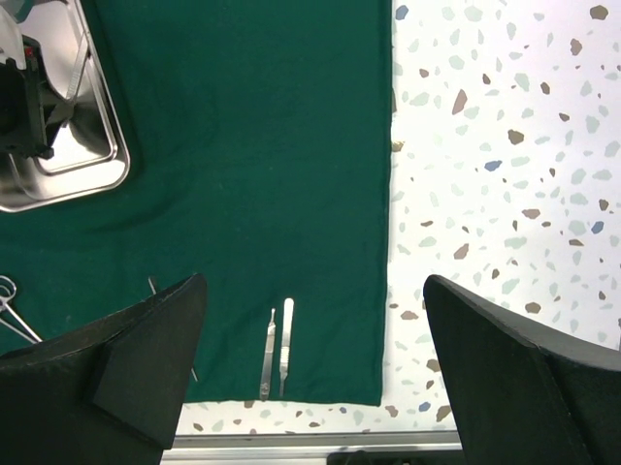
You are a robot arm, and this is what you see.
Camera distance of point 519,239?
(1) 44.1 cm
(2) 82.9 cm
1
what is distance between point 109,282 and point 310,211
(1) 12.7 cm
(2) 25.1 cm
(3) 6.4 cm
2
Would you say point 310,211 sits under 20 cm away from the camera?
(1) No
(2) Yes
1
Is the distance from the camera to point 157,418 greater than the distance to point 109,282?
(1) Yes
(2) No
2
